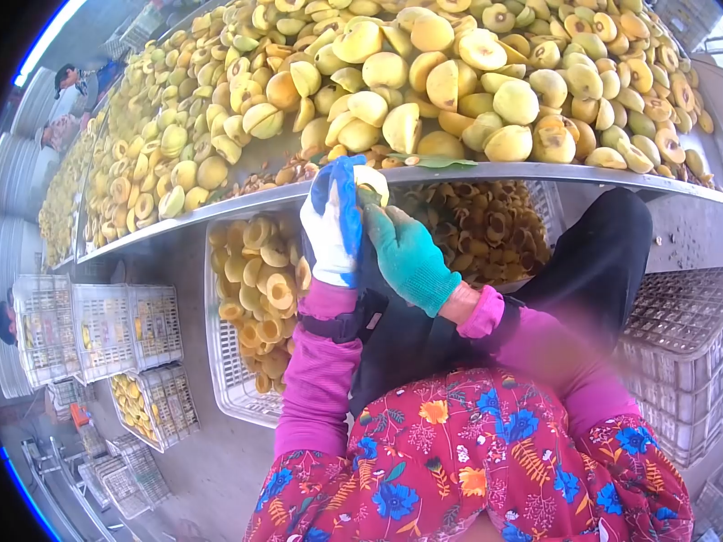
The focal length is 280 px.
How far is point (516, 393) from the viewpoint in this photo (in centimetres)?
21.6

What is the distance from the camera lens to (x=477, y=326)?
238 millimetres

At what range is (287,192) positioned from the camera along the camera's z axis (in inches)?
15.13

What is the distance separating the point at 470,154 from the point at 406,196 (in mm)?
231

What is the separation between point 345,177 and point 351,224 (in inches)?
1.81

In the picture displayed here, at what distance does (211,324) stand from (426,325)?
55.7 centimetres

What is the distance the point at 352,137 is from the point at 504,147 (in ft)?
0.667

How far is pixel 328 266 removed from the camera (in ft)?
0.907

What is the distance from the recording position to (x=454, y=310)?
0.247m

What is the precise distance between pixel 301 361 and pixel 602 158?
472 mm

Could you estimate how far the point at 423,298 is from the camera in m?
0.249

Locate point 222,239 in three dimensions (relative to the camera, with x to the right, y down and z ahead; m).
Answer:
(-0.372, -0.084, 0.671)

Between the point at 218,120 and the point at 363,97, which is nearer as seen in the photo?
the point at 363,97

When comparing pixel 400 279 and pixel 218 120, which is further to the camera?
pixel 218 120

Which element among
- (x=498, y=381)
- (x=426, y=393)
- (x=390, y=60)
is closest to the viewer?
(x=498, y=381)

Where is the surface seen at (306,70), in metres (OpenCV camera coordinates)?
(-0.098, -0.317, 0.351)

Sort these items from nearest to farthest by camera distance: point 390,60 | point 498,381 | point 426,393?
point 498,381
point 426,393
point 390,60

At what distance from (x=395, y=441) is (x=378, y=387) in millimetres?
189

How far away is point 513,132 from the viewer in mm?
274

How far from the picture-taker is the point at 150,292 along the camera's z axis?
0.910 metres

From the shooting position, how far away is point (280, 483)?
0.651 ft

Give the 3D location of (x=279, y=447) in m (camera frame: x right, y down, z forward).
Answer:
(-0.100, 0.200, 0.262)

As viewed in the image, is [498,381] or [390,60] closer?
[498,381]
